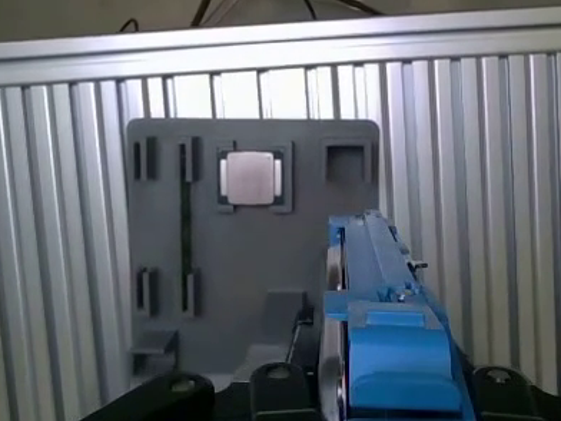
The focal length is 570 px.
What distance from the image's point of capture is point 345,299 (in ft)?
0.47

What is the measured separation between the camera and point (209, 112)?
18.40 inches

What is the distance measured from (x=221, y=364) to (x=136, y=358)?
70mm

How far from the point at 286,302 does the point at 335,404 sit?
360 mm

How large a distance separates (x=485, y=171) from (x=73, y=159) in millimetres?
342

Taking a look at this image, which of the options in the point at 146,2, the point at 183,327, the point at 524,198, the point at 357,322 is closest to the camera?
the point at 357,322

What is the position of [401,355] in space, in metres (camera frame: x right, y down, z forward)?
(0.024, 0.029, 0.113)

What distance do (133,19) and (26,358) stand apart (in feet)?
3.07

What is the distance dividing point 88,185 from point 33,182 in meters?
0.05

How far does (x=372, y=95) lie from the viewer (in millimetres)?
456

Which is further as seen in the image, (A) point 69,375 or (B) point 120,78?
(A) point 69,375

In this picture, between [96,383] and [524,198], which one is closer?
[524,198]

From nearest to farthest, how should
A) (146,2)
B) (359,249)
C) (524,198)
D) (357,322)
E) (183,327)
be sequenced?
1. (357,322)
2. (359,249)
3. (524,198)
4. (183,327)
5. (146,2)

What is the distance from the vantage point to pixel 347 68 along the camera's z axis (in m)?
0.46

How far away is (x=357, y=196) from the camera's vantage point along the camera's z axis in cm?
46.0

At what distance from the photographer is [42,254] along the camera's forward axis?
0.50 metres

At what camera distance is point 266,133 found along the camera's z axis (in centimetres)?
45.9

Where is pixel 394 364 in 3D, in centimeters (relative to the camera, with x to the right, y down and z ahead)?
(2.2, 3.0, 11.2)

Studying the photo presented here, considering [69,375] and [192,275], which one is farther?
[69,375]

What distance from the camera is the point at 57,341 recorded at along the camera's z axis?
0.50 meters

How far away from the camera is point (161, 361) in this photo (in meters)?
0.47

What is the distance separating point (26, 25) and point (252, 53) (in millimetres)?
1025

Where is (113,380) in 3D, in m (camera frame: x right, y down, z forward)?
(-0.141, 0.143, 0.504)
